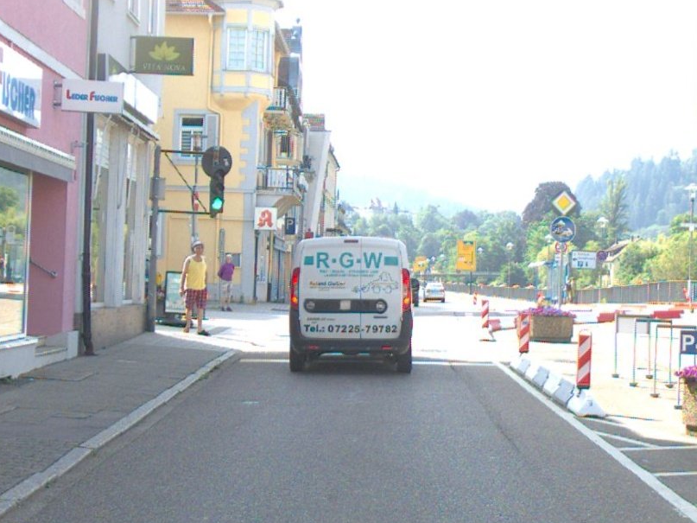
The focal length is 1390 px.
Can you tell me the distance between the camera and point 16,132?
1629 centimetres

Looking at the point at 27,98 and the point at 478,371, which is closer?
the point at 27,98

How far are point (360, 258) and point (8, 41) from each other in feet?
18.6

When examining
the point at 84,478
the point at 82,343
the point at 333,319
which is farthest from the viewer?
the point at 82,343

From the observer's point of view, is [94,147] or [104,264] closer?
[94,147]

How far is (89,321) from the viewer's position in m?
20.5

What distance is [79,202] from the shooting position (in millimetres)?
20302

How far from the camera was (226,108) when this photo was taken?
52.5 metres

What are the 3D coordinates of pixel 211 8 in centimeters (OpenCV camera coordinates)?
(-516, -905, 5241)

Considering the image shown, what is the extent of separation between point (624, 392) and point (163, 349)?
8.17 m

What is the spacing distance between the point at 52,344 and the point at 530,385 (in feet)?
21.9

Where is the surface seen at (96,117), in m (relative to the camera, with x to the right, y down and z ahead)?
(-3.83, -2.07, 21.21)

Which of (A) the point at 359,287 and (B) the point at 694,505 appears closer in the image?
(B) the point at 694,505

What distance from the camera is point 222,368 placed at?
20205 millimetres

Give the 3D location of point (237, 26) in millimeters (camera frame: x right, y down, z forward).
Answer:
(-4137, -8360, 52174)

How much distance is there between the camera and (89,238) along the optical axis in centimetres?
2049

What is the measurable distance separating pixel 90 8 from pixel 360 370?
21.1 feet

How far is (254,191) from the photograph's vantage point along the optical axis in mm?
52442

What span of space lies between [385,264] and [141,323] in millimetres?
7865

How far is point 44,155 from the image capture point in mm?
17491

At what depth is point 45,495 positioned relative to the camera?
9290 millimetres

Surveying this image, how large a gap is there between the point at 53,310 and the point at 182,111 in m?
33.9

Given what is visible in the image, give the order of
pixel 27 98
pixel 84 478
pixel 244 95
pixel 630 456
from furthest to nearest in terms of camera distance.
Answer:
pixel 244 95 → pixel 27 98 → pixel 630 456 → pixel 84 478
